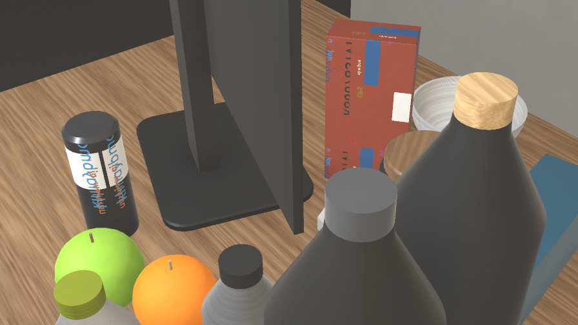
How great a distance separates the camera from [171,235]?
71.8 centimetres

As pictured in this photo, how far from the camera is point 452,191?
0.36 m

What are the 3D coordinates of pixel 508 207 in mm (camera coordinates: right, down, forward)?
(114, 23, 359)

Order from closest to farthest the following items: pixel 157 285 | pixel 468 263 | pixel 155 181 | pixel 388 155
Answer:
pixel 468 263 < pixel 157 285 < pixel 388 155 < pixel 155 181

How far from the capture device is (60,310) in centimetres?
42.9

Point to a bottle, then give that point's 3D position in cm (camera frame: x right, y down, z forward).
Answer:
(474, 208), at (9.6, 2.4, 35.7)

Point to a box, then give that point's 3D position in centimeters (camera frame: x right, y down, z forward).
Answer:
(367, 90), at (8.0, -7.3, 70.4)

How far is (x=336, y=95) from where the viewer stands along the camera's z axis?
0.72 metres

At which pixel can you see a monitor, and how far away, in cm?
(259, 104), 54.5 cm

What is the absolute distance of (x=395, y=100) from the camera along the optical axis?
2.303 ft

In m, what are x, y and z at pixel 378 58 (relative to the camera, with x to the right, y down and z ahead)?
(0.089, -0.103, 0.678)

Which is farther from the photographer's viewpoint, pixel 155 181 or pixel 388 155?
pixel 155 181

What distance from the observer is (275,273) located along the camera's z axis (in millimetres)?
673

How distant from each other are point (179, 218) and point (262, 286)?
0.884ft

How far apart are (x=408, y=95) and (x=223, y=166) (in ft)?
0.76

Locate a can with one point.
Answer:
(100, 171)

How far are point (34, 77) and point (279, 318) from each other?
2294mm

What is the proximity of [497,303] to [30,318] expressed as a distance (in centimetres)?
43.8

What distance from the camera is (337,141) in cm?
75.2

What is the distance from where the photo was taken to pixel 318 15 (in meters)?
1.13

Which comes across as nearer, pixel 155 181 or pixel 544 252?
pixel 544 252
